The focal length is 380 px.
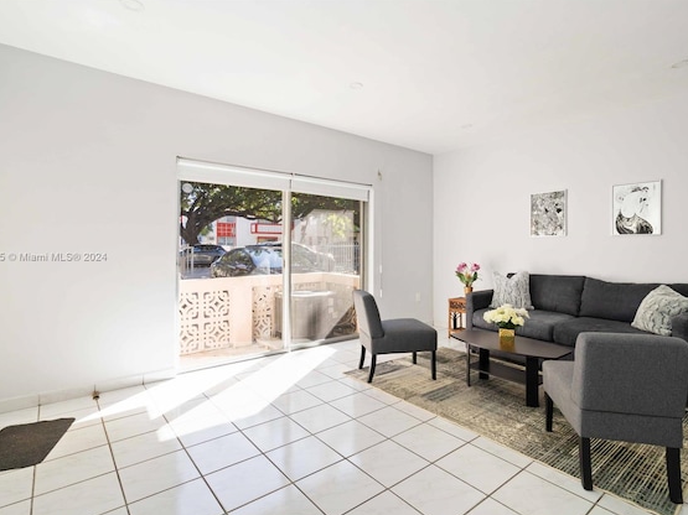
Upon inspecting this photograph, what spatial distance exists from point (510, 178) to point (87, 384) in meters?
5.34

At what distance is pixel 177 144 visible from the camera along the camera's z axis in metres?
3.77

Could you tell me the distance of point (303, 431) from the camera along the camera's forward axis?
2.68 metres

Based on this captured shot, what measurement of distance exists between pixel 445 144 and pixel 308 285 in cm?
289

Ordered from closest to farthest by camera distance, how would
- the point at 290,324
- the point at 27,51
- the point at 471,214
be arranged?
the point at 27,51
the point at 290,324
the point at 471,214

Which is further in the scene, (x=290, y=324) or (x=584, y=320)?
(x=290, y=324)

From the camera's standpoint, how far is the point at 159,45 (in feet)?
9.60

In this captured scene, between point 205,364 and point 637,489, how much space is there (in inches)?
144

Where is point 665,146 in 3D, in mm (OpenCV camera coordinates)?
(3261, -1126, 3860)

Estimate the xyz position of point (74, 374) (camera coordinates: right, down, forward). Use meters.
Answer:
(-2.31, 1.00, 3.27)

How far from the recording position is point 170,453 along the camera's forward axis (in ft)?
7.88

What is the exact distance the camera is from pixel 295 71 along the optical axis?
332 centimetres

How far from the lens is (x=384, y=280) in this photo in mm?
5561

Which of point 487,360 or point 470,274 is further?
point 470,274

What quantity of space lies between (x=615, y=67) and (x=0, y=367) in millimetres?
5557

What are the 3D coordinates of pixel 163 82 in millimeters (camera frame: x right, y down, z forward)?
(-1699, -1648, 3584)

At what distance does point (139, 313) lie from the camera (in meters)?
3.59

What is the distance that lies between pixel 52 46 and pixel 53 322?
7.24ft

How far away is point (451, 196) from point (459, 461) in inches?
172

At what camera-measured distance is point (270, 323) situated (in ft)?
15.1

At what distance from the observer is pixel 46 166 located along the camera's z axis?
313cm

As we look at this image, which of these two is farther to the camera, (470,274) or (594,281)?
(470,274)

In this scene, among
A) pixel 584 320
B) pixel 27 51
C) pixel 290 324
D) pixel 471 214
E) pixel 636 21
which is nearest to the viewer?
pixel 636 21
